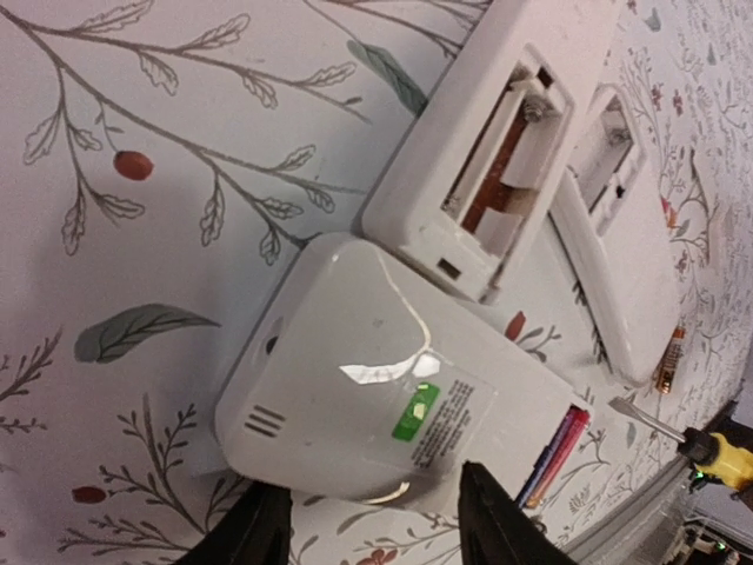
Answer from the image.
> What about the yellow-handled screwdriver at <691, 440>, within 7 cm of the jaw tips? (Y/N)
N.
